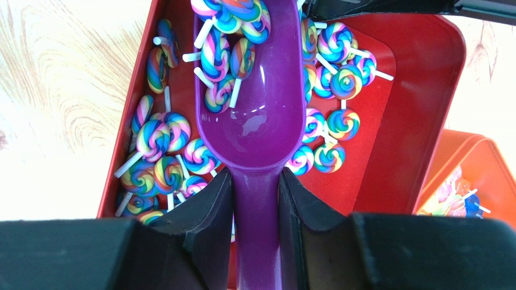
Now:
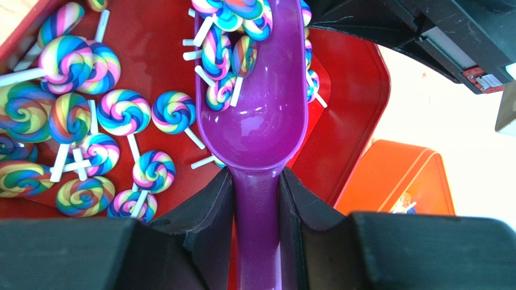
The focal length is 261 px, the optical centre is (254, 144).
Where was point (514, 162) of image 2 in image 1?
out of view
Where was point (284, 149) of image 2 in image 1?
moved
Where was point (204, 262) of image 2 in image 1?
on the gripper
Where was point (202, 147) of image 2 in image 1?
hidden
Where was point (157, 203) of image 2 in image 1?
hidden
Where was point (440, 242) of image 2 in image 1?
on the gripper
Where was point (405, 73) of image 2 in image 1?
hidden
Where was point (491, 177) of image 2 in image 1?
out of view
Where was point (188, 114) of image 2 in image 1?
hidden
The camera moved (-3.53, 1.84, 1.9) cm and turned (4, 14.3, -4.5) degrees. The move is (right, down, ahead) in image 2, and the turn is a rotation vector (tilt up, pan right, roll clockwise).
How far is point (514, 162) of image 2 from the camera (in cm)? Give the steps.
Same point in image 1: out of view, so can't triangulate
Depth ≈ 57.5 cm
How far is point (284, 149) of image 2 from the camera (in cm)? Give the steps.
Same point in image 1: it moved, so can't triangulate
Depth ≈ 11.7 cm
